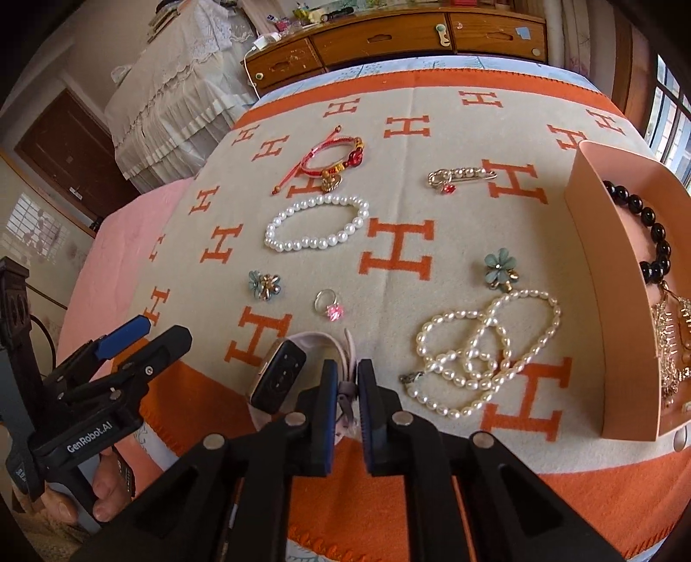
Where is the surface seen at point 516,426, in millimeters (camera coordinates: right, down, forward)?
(85, 64, 101)

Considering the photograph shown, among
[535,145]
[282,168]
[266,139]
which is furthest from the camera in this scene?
[266,139]

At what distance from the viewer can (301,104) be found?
327mm

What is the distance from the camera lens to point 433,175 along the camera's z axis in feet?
0.58

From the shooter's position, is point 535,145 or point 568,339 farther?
point 535,145

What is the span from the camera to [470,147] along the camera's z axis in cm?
18.0

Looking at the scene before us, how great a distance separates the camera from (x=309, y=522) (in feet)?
0.37

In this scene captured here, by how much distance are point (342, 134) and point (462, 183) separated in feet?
0.49

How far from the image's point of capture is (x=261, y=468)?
5.6 centimetres

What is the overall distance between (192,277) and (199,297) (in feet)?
0.11

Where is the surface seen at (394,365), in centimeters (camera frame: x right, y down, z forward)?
(2.6, 3.6, 13.7)

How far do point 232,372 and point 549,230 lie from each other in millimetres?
239

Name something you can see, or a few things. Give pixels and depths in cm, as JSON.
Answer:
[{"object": "smartwatch", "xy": [278, 376], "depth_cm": 13.9}, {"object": "blanket", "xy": [401, 130], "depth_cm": 21.7}]

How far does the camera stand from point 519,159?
0.16 metres

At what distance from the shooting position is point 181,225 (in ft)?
0.97

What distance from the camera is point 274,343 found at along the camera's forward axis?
15.4 cm

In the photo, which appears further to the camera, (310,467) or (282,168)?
(282,168)

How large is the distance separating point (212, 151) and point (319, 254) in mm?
1439
